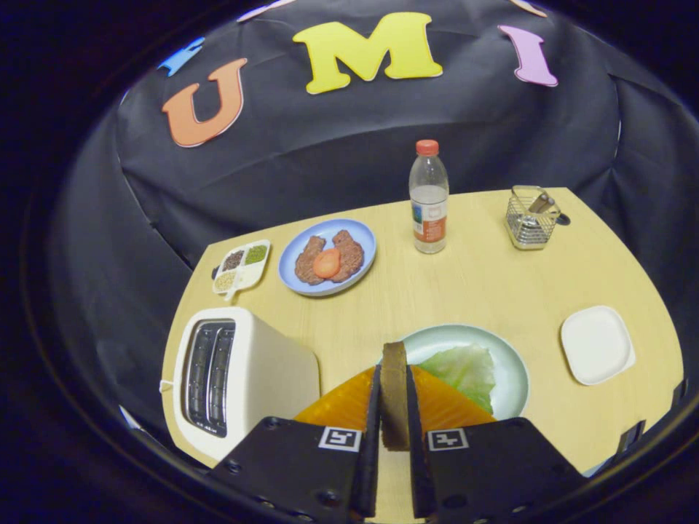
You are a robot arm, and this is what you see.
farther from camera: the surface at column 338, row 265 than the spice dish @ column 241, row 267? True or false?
False
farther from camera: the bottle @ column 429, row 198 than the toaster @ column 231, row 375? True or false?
True
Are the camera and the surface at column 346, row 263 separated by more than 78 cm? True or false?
False
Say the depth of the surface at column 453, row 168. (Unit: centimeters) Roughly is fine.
Roughly 60 cm from the viewpoint.
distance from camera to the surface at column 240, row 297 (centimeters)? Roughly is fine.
About 47 cm from the camera.
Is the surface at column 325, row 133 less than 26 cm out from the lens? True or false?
False
